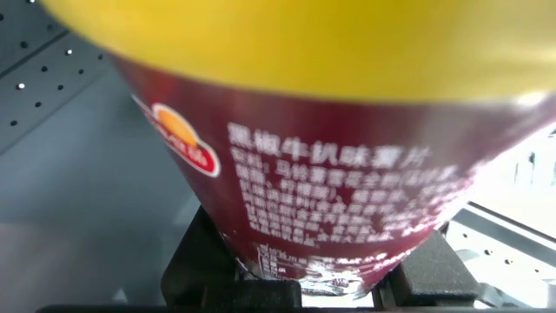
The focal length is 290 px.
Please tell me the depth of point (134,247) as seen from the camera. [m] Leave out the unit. 0.225
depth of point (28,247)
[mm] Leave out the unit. 219
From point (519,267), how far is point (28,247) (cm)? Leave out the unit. 54.7
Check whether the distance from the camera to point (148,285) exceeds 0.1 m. Yes
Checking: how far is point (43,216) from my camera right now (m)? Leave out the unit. 0.230
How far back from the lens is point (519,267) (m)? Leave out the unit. 0.377
